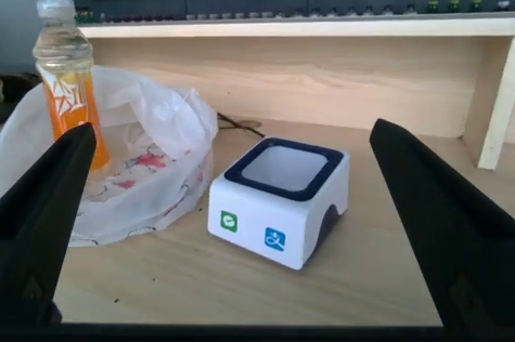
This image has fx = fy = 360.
For my lab report, what is the width of the scanner at column 283, row 207? Use inches. Just the number. Answer: 4.4
Quick one: the bottle at column 66, row 82 or the scanner at column 283, row 207, which is farther out from the camera? Answer: bottle
